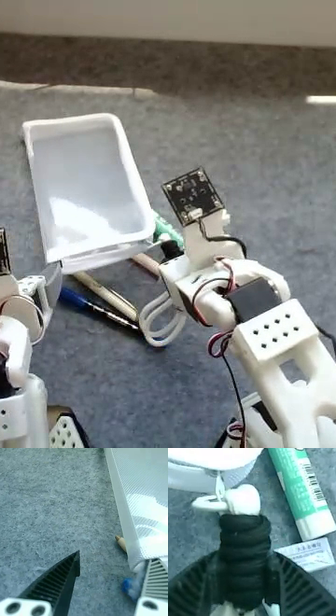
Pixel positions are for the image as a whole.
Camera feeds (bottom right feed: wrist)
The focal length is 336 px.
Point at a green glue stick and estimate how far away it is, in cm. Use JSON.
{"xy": [300, 470], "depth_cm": 18.1}
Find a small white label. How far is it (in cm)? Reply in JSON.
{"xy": [307, 553], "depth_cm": 17.4}
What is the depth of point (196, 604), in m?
0.099
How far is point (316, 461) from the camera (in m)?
0.200
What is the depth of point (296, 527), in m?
0.194
